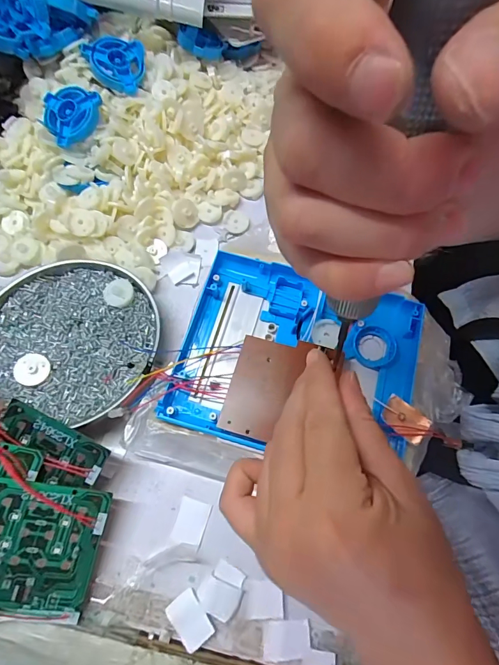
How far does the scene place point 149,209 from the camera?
339 mm

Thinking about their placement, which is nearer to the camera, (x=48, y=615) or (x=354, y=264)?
(x=354, y=264)

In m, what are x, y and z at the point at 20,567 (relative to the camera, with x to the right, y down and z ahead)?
(-0.137, 0.140, 0.245)

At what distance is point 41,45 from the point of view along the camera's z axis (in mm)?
342

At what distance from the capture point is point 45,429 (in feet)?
0.849

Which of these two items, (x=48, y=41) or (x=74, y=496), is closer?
(x=74, y=496)

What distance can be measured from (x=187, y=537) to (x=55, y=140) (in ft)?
1.119

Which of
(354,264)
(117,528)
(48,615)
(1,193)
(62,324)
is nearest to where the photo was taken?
(354,264)

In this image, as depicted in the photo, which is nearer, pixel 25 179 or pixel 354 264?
pixel 354 264

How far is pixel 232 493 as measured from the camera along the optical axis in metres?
0.200

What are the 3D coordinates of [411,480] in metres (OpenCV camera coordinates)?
(0.072, 0.065, 0.173)

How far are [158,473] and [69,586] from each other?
79 millimetres

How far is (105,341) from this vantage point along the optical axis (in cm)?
31.2

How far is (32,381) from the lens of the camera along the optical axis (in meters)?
0.291

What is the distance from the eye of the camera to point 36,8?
32.2cm

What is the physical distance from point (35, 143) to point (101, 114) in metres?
0.068

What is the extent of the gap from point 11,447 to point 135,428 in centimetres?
7.4

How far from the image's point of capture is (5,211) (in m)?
0.343

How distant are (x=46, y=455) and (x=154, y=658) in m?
0.137

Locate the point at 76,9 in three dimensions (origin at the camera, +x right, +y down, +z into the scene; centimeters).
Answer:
(-15.8, -29.6, 33.9)

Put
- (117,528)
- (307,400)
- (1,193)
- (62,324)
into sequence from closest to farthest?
(307,400) → (117,528) → (62,324) → (1,193)

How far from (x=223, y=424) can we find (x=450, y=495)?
0.209 m

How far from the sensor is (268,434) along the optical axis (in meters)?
0.253
